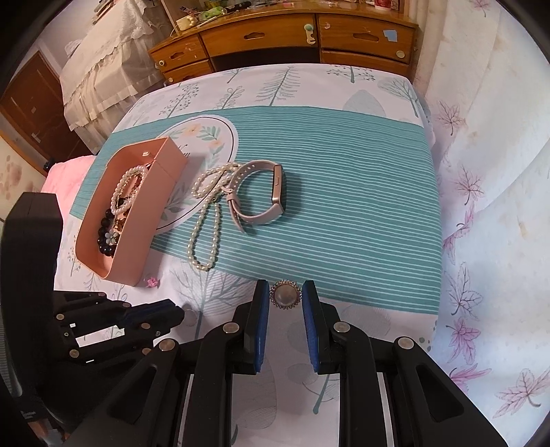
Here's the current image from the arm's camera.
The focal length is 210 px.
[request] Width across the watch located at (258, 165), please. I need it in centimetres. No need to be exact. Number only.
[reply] 6
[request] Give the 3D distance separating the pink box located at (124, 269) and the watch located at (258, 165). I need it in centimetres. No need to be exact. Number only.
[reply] 19
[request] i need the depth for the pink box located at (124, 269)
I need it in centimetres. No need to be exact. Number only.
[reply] 18
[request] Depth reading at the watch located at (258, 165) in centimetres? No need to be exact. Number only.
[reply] 22
